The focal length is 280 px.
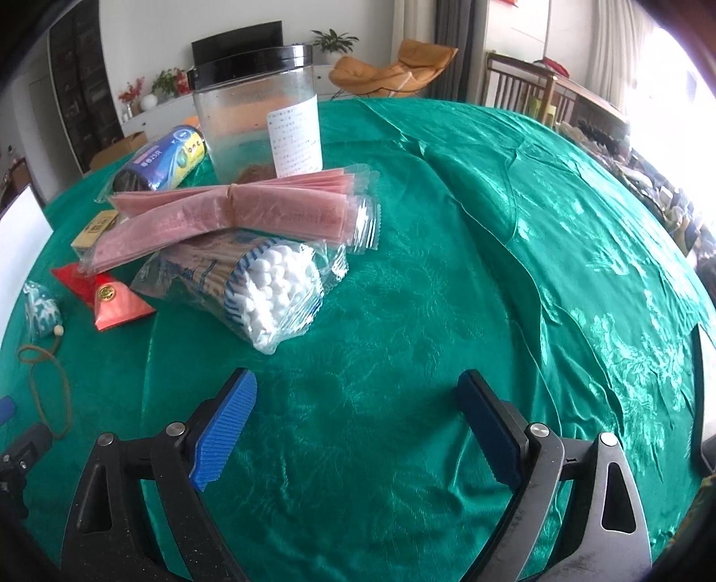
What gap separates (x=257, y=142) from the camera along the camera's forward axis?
0.455ft

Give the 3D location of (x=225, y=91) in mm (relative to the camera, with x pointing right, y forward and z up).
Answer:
(-71, 109, 113)

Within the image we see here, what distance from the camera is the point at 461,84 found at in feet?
5.63

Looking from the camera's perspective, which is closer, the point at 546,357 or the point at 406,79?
the point at 546,357

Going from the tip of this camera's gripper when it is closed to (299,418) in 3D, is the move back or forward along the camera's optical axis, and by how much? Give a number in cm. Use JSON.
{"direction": "back", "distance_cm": 2.3}

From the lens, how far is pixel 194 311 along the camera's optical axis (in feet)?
0.46

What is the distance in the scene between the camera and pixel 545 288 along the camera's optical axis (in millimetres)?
145

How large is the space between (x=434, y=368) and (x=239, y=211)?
13.0 centimetres

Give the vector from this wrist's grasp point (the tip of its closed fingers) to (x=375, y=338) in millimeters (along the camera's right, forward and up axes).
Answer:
(9, 0, 17)

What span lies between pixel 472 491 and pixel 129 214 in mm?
247

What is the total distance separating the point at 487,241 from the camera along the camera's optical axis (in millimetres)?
165

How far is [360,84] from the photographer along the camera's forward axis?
1.38 m

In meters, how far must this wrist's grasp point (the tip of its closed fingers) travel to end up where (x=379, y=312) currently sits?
0.03

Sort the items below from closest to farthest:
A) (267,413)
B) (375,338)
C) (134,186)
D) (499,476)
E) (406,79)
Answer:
(499,476) < (267,413) < (375,338) < (134,186) < (406,79)

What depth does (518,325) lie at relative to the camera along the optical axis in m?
0.13

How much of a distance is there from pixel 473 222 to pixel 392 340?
0.11 meters

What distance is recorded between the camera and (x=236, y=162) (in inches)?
5.85

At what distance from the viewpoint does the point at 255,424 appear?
10.4 centimetres

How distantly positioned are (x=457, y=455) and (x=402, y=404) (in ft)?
0.11

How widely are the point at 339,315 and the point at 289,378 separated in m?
0.04

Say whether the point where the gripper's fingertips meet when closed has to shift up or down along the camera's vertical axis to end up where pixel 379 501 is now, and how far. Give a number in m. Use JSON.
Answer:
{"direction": "down", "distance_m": 0.042}

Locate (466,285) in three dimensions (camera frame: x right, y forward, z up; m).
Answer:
(0.064, 0.148, 0.006)

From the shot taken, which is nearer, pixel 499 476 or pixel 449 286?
pixel 499 476

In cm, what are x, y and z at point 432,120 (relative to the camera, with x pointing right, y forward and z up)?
(11.6, 34.0, 26.1)

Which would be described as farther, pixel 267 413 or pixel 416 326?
pixel 416 326

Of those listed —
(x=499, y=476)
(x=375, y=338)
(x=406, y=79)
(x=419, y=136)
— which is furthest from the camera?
(x=406, y=79)

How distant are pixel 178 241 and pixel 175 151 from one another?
0.511 ft
